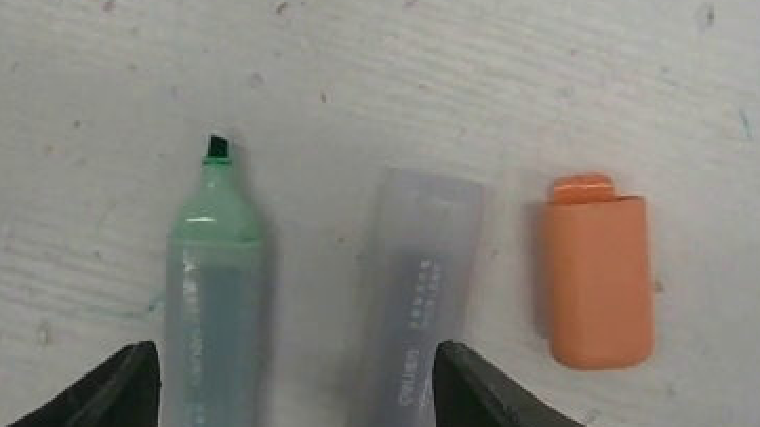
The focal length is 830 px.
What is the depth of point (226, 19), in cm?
20.6
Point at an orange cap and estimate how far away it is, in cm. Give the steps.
Location: (601, 289)
Endpoints: (592, 176), (604, 367)
Size in pixels = √((604 - 592)² + (367 - 176)²) = 191 px
Real size ≈ 4.6 cm
Distance from the camera = focal length · real size / size in pixels = 830 · 4.6 / 191 = 20.0 cm
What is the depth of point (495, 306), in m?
0.208
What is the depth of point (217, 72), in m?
0.208
